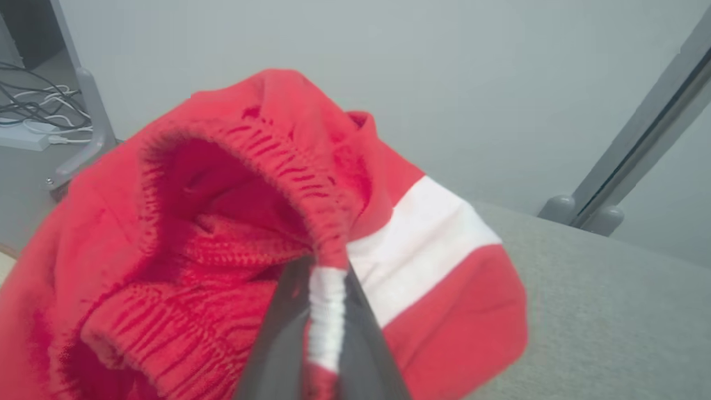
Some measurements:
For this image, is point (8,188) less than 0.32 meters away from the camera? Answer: No
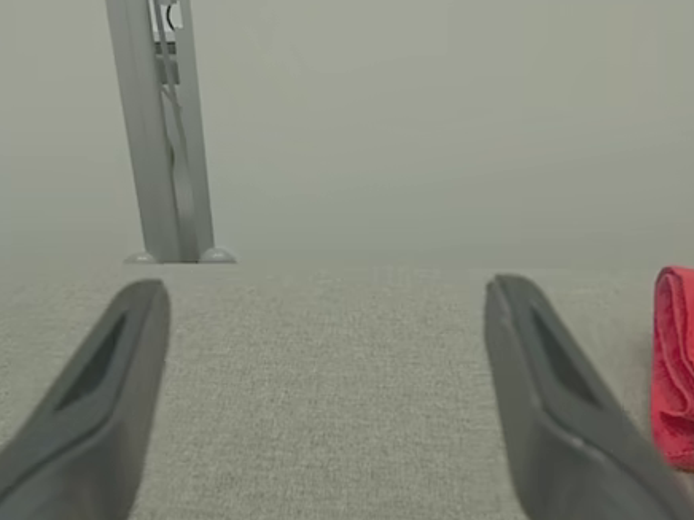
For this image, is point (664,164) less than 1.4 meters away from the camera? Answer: Yes
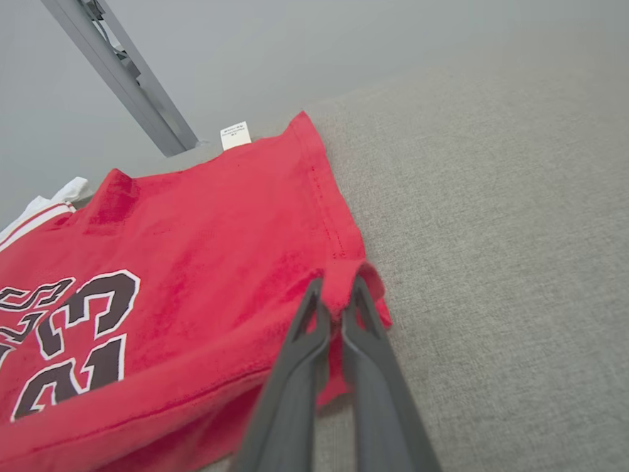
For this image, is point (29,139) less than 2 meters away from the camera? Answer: Yes
